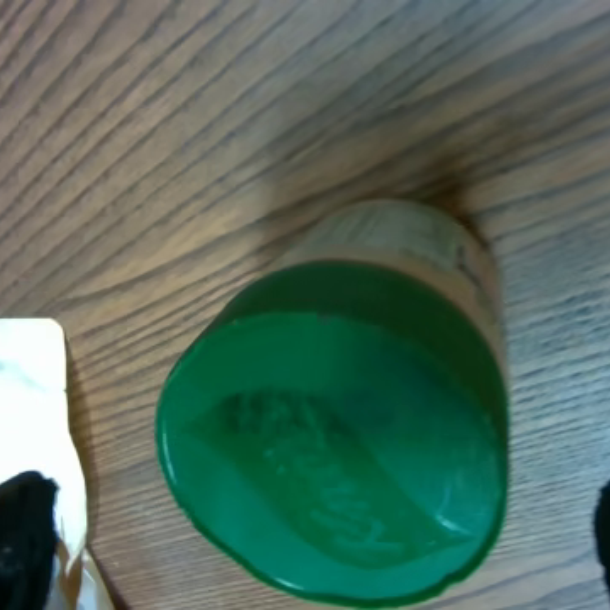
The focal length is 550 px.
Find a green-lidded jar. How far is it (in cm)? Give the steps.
Location: (331, 415)
Edges: (160, 403), (505, 403)
Apparent span = 505 - 160 = 345 px
Real span ≈ 6.1 cm
Distance from the camera = focal length · real span / apparent span = 550 · 6.1 / 345 = 9.7 cm
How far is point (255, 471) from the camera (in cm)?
10.1
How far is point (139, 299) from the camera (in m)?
0.197
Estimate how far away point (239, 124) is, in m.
0.164
